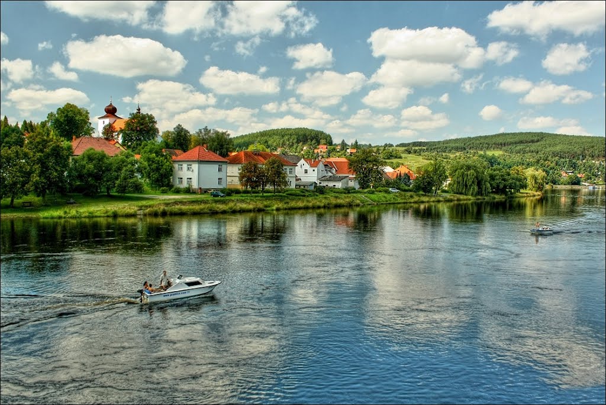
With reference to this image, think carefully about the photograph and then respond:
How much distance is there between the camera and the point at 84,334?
22359 millimetres

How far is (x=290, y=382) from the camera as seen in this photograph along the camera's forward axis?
1859cm

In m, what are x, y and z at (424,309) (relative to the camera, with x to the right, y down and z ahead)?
(6.92, 6.10, 26.62)

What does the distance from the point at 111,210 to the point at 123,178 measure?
934cm

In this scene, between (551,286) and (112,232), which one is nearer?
(551,286)

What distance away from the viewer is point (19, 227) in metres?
50.8

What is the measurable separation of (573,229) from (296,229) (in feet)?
118

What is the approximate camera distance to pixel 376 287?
102 ft

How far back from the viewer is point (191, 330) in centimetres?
2327

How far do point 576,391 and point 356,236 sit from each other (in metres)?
35.6

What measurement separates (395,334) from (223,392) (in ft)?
30.2

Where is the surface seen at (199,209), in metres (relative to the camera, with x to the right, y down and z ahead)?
(-15.59, 1.07, 70.25)

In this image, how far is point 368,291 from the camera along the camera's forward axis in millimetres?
30062

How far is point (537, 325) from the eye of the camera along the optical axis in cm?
2417

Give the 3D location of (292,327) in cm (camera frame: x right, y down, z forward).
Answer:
(-52, 632, 2369)

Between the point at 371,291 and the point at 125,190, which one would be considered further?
the point at 125,190

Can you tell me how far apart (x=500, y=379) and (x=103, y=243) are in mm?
36387

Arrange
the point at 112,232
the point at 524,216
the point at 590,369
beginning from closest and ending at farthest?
1. the point at 590,369
2. the point at 112,232
3. the point at 524,216

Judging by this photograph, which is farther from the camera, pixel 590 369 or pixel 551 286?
pixel 551 286

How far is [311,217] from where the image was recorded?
2810 inches

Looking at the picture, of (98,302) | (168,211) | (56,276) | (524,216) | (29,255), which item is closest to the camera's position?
(98,302)

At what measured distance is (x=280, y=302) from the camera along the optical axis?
27625 millimetres

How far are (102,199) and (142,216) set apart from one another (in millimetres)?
10324
